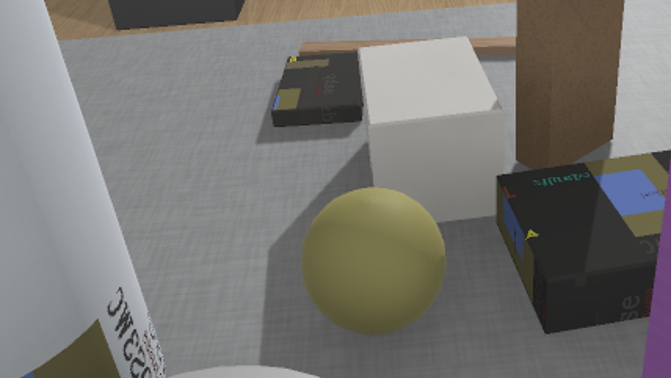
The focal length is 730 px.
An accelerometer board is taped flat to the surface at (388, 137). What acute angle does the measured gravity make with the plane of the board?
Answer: 0 degrees
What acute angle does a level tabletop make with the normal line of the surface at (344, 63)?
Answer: 90 degrees
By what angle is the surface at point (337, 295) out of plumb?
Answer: 11 degrees
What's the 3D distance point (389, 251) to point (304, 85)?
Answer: 0.157 m
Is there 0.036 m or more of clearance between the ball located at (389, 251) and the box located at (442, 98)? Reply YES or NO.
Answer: NO
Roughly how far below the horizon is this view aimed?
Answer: 34 degrees
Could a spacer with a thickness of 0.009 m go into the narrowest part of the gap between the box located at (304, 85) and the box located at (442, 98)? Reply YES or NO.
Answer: YES
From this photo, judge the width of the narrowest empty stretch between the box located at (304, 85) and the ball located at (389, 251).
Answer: 0.095 m
